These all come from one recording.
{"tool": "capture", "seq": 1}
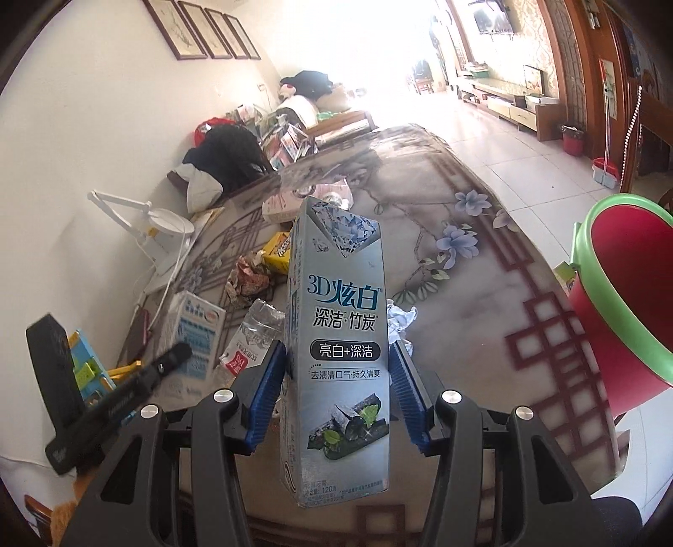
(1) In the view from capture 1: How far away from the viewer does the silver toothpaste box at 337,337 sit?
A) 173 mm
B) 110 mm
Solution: B
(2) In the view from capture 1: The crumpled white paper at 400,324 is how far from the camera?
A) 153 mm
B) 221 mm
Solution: B
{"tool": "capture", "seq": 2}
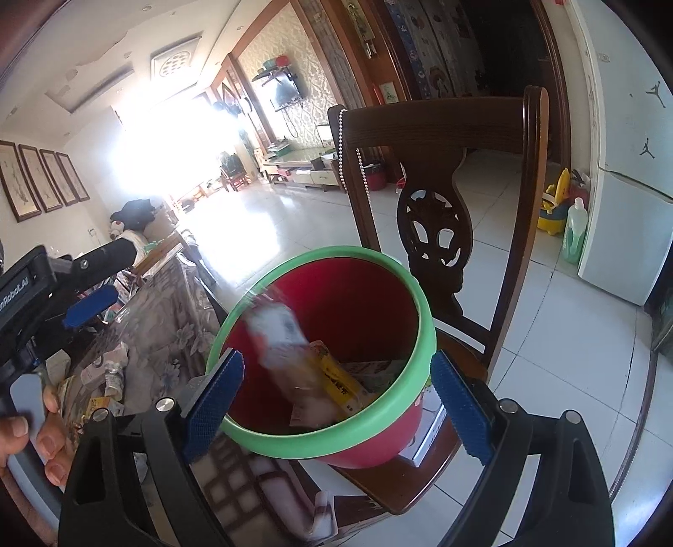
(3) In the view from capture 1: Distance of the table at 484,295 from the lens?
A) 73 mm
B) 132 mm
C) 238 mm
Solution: C
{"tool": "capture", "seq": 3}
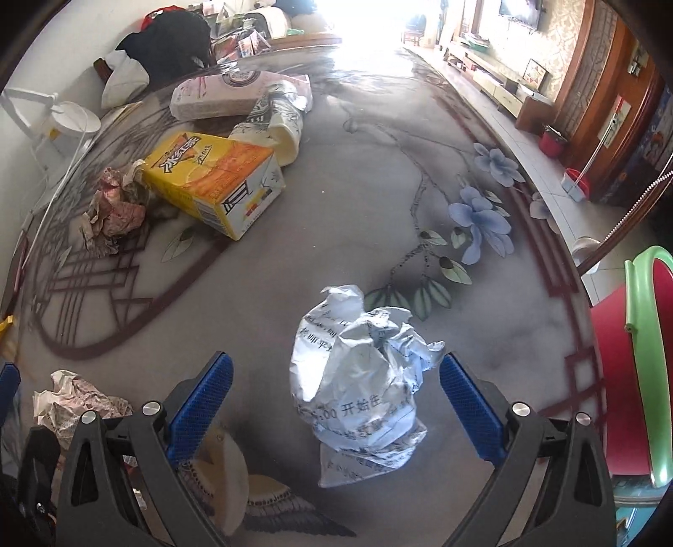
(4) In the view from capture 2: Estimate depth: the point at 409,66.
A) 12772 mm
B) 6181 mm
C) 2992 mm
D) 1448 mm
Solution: D
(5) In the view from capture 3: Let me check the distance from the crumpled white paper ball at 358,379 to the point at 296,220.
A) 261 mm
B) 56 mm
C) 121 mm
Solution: C
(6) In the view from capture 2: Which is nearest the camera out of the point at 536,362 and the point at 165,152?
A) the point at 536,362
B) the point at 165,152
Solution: A
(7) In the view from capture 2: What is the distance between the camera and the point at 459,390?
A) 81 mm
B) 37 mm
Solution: A
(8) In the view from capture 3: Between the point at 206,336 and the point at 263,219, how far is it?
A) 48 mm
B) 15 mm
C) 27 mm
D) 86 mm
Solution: D
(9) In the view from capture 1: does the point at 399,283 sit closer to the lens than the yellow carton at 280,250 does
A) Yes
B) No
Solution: A
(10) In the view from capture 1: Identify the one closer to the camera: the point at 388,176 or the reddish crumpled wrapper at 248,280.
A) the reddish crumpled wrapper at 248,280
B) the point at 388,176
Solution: A
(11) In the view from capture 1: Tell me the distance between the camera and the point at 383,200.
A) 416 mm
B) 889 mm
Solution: A
